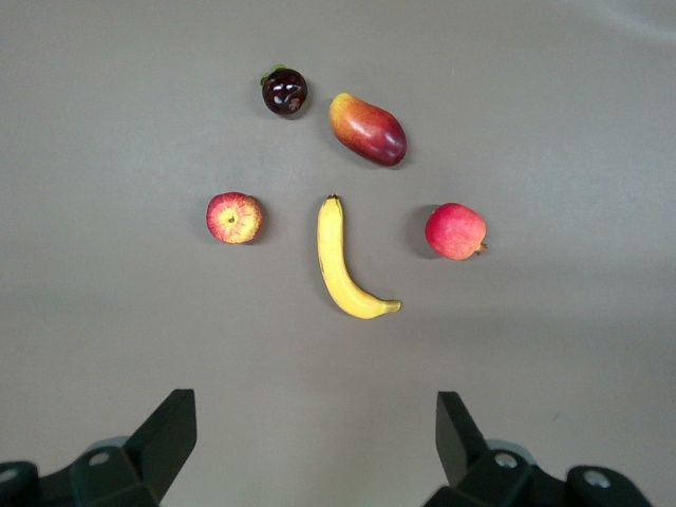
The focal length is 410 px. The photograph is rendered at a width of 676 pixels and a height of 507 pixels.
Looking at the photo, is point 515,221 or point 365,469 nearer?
point 515,221

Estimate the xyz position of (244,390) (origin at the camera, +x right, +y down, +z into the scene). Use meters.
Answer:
(-0.151, 0.206, 0.637)

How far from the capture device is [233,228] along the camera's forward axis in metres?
0.542

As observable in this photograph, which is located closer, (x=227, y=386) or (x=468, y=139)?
(x=468, y=139)

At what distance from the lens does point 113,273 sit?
61.8 centimetres

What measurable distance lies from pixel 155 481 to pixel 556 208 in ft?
2.011

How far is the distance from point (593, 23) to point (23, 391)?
100.8 centimetres

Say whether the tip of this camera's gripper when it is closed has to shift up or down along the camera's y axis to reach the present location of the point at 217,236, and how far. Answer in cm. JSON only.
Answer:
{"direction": "up", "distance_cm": 9.2}

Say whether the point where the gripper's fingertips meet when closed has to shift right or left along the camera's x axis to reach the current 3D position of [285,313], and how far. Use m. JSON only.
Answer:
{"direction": "left", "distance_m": 0.074}

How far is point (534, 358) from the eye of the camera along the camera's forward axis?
620mm

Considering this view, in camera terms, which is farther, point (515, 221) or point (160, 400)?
point (160, 400)

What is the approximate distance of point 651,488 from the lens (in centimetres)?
64.2

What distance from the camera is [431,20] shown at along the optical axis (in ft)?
1.851

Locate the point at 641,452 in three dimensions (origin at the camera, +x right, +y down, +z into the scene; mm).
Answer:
(469, 304, 635)

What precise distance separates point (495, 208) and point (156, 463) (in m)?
0.566

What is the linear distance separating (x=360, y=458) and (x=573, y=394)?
34.5 cm

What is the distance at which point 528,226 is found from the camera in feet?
1.955

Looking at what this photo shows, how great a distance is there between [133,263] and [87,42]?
321mm

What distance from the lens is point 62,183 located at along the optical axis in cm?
60.2

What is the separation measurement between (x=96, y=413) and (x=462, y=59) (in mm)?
771

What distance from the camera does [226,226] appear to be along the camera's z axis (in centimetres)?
54.2

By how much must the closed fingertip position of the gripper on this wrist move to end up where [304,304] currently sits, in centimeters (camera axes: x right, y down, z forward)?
(-4.5, 0.8, 45.4)

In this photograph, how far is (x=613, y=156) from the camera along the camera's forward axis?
581 mm

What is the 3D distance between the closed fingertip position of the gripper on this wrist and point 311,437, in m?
0.530

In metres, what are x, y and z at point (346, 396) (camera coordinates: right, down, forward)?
(0.009, 0.215, 0.635)
